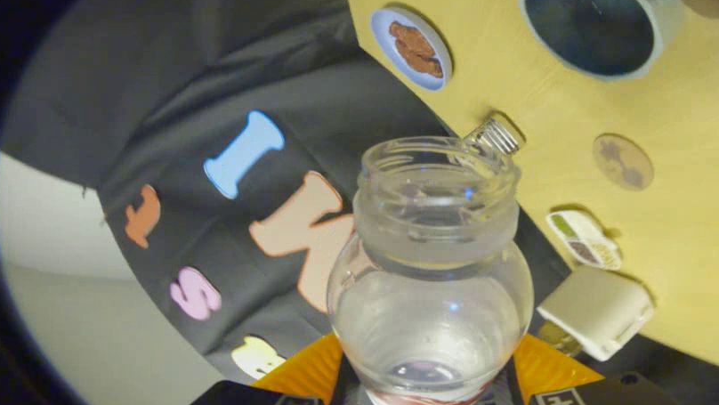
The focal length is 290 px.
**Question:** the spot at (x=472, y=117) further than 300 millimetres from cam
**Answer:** yep

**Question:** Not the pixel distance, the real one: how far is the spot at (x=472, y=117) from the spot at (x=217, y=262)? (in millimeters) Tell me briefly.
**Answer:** The distance is about 892 millimetres.

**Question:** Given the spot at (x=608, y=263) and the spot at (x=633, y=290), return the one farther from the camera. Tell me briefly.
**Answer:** The spot at (x=608, y=263) is farther.

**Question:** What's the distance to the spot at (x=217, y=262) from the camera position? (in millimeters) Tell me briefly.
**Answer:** Roughly 883 millimetres from the viewpoint.

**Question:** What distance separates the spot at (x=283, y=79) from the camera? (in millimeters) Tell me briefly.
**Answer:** Depth: 831 millimetres.

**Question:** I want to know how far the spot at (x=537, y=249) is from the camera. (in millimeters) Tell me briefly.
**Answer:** Approximately 710 millimetres.

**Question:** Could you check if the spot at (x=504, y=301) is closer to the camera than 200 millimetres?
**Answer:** yep

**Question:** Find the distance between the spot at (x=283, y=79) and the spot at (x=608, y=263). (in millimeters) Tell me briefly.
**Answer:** Straight line: 999 millimetres.

